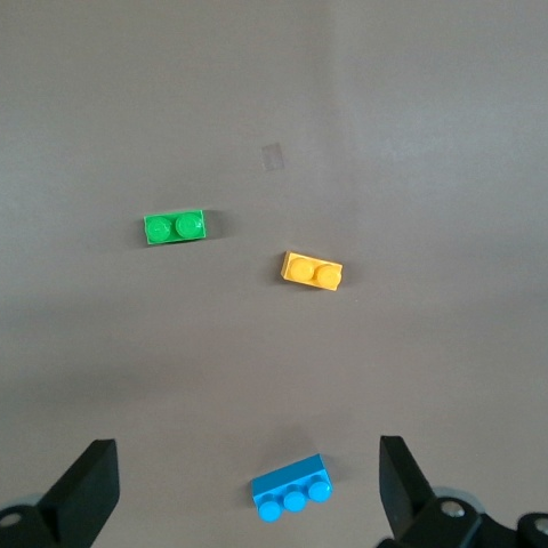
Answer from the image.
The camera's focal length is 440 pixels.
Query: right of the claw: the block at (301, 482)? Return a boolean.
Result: true
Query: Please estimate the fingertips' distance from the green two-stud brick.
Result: Close to 337 mm.
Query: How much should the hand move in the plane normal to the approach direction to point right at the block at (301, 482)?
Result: You'd move 38 mm to the right and 213 mm down.
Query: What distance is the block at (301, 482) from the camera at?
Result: Looks like 528 mm.
